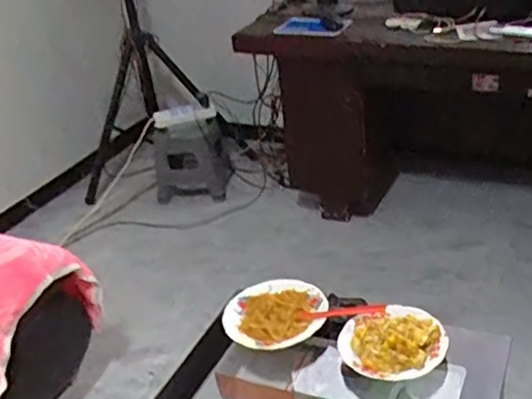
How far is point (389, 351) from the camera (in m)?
1.202
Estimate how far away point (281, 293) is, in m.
1.269
